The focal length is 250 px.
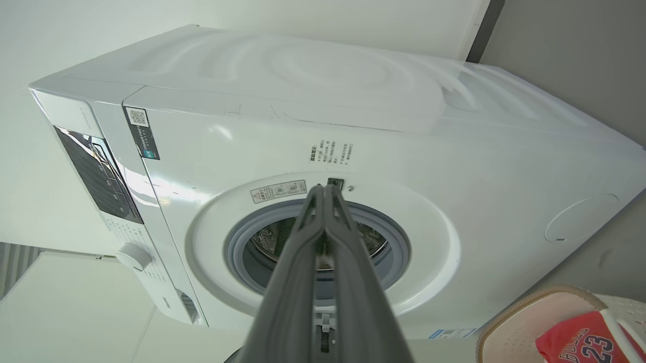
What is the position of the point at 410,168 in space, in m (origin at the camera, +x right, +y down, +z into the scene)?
(0.111, -0.013, 0.310)

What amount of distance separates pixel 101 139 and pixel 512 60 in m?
0.90

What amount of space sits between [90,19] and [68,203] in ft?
2.66

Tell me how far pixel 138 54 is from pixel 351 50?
0.46 metres

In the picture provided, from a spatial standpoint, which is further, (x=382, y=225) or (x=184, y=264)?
(x=184, y=264)

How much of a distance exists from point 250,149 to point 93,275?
1.50 meters

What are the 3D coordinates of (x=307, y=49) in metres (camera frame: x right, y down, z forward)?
(-0.031, -0.296, 0.566)

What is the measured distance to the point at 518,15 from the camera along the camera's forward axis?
25.01 inches

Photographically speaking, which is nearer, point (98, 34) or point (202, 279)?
point (202, 279)

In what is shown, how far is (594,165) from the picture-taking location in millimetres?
313

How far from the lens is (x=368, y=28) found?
0.73 meters

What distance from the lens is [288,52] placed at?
0.51 metres

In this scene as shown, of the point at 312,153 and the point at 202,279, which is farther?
the point at 202,279

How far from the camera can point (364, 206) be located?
14.96 inches

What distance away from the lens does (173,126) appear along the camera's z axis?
273mm

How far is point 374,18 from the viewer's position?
0.71 metres

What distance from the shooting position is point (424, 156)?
0.30m
